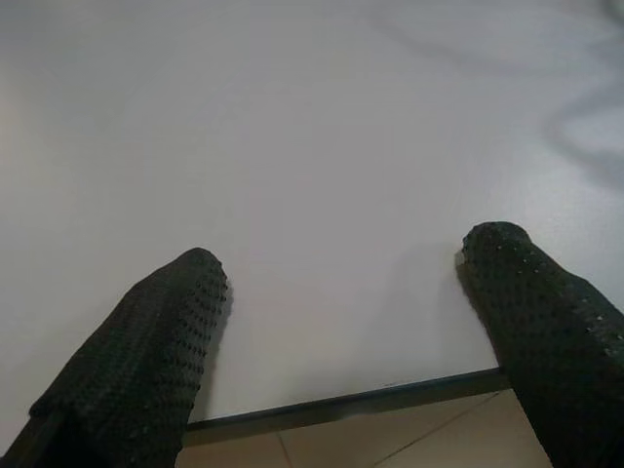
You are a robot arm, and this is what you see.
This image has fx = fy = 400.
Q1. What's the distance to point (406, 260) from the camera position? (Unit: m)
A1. 0.108 m, roughly.

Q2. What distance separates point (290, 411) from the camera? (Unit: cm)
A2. Around 8.8 cm.

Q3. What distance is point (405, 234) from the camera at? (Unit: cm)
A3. Its depth is about 11.3 cm.

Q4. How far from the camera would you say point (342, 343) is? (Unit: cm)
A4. Roughly 9.8 cm from the viewpoint.

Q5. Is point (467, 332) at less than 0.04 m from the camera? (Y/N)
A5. N

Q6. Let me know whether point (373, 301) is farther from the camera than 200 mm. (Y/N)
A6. N

